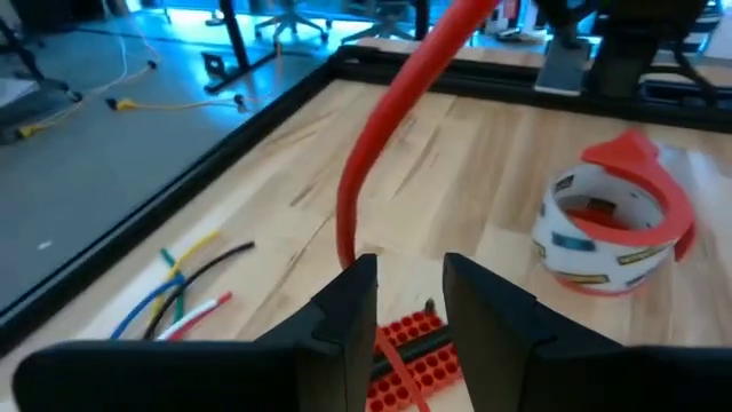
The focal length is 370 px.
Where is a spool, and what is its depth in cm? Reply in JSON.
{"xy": [609, 195], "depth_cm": 28.8}
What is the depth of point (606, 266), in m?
0.23
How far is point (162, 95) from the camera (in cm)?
255.1
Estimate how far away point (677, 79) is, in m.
0.44
